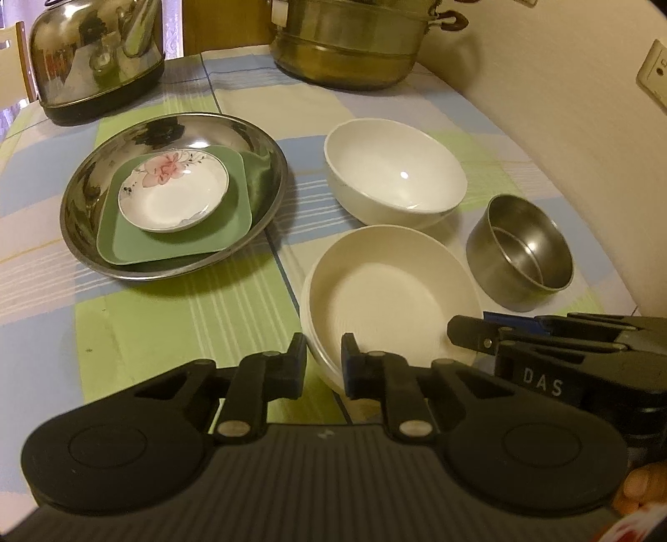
distance camera the surface at column 339, row 101
40.3cm

Work out how far the surface at column 544, row 201 is from the camera's viewpoint.
36.4cm

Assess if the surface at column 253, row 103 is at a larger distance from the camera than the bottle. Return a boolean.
bottle not found

Locate the large steel plate with one point.
column 84, row 184

Find a steel bowl. Give the pixel, then the depth in centimeters.
column 521, row 250, 29.4cm

